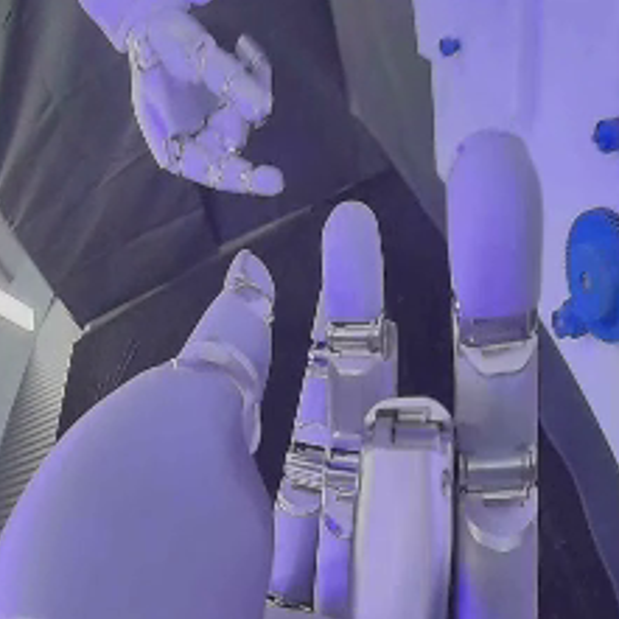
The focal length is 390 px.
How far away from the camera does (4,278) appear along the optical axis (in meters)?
2.07

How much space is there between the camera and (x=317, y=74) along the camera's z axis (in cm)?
120.5

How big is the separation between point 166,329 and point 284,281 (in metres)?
0.42

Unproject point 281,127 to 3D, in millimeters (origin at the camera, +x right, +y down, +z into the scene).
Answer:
(-86, -512, 1295)

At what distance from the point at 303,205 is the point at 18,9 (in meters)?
1.11

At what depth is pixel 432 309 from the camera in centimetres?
88.1

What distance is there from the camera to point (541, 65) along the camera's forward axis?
204mm

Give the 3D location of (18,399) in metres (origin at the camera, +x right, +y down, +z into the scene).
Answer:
(-1.434, 0.314, 1.495)

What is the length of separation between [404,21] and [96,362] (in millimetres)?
1320

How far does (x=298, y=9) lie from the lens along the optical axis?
105.0 cm

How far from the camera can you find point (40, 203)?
115.6 cm

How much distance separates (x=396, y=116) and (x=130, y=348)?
1070mm

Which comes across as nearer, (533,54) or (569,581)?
(533,54)

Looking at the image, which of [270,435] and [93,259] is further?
[93,259]

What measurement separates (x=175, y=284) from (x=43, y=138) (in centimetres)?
64.5

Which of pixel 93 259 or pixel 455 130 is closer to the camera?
pixel 455 130

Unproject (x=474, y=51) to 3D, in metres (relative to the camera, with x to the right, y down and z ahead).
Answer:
(0.127, -0.157, 0.259)

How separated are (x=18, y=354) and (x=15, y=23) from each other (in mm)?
1469

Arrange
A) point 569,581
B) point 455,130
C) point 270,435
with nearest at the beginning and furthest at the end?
point 455,130 < point 569,581 < point 270,435

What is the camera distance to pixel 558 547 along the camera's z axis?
533 mm

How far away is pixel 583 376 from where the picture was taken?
9.99 inches

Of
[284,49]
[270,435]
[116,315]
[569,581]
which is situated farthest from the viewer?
[116,315]

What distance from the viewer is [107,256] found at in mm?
1301
